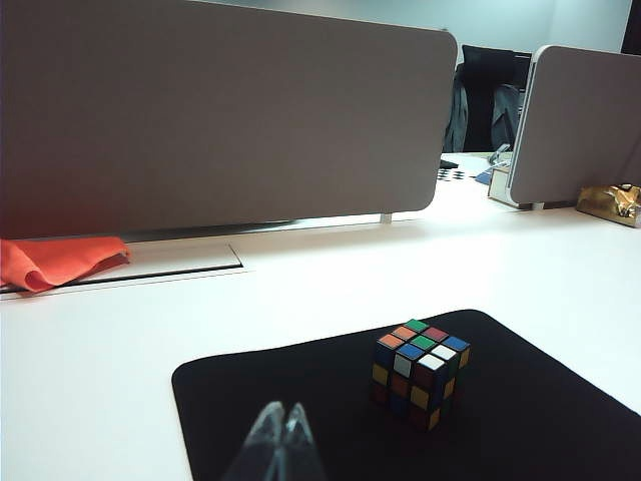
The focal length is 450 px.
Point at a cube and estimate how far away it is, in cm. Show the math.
Pixel: (419, 371)
Opposite edges: (395, 414), (437, 329)
Size in the image = sqrt((437 - 395)^2 + (414 - 329)^2) = 95 px
Real size: about 7.9 cm
Depth = focal length * real size / size in the image = 450 * 7.9 / 95 = 37.4 cm
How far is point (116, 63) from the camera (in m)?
0.588
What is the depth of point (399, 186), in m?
0.847
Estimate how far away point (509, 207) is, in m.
1.044
